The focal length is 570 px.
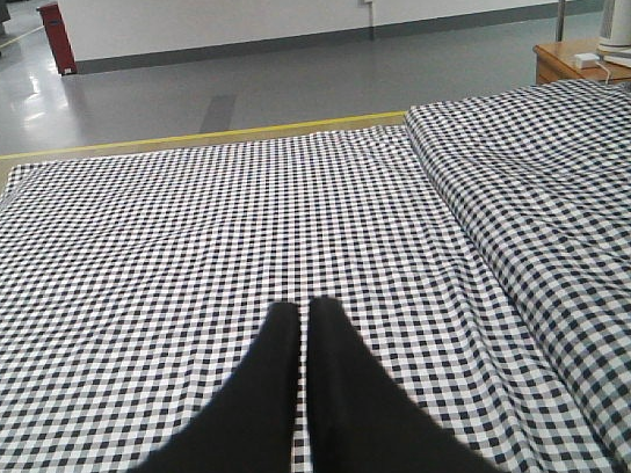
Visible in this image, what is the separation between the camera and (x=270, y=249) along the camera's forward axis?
3.328 ft

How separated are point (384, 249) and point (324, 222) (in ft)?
0.500

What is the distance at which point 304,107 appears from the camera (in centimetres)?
321.4

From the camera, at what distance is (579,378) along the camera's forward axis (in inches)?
25.60

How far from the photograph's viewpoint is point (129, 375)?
0.783m

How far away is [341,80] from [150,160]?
234.6 centimetres

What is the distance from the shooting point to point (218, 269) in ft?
3.211

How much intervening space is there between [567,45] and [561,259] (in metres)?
1.395

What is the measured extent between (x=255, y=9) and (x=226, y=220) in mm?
3633

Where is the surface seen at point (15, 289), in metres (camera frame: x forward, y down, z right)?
(1.009, 0.091, -0.523)

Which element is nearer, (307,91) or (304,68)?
(307,91)

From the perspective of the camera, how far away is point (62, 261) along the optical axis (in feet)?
3.532

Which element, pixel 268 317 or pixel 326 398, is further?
pixel 268 317

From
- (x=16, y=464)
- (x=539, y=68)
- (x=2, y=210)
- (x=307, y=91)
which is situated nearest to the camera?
(x=16, y=464)

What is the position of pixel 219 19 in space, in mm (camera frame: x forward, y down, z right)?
(4344, -1684, -740)

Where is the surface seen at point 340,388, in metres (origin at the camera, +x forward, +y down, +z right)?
(0.084, 0.022, 0.004)

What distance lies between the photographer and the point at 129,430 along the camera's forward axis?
2.304 feet

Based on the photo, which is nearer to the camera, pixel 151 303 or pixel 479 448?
pixel 479 448

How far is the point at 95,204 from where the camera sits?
1.274 m

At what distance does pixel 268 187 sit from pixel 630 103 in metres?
0.749

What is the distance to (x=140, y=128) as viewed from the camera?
325.3 cm

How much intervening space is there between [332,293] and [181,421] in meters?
0.290

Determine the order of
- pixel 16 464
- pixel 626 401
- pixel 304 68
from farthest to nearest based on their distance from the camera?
pixel 304 68 > pixel 16 464 > pixel 626 401
